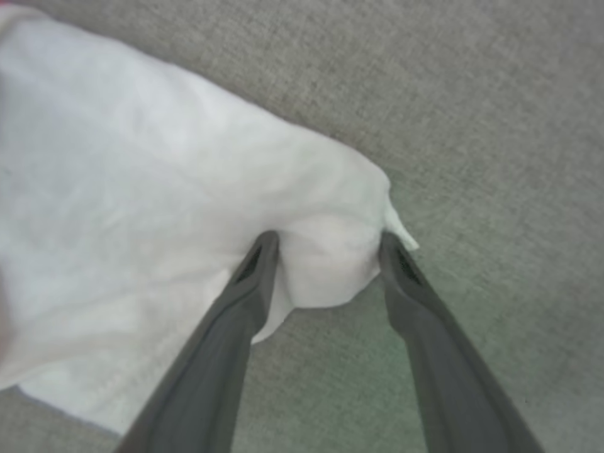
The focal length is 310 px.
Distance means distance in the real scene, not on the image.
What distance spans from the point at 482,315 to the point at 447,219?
3.4cm

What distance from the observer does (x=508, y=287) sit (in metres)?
0.09

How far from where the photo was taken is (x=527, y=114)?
3.03 inches

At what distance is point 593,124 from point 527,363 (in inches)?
3.02

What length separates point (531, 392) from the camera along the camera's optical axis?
98 millimetres

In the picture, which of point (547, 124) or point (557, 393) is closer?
point (547, 124)

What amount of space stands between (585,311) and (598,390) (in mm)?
37

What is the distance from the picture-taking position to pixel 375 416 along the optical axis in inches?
3.81

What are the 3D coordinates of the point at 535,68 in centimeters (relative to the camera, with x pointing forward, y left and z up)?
(7.5, -6.2, 4.2)

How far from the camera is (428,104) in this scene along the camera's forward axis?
7.7 cm

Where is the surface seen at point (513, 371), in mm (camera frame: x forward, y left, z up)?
(96, -70, -48)

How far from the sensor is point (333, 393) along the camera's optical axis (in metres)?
0.10

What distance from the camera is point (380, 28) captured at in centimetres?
7.7

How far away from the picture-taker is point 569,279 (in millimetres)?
89

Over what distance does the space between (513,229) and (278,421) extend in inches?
3.67

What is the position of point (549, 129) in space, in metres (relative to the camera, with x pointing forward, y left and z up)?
(0.078, -0.068, 0.027)

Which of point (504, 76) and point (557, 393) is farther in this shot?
point (557, 393)

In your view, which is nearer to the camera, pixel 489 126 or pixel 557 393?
pixel 489 126

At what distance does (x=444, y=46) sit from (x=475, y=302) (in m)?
0.07

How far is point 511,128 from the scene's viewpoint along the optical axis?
78mm

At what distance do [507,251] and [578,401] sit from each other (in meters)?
0.07
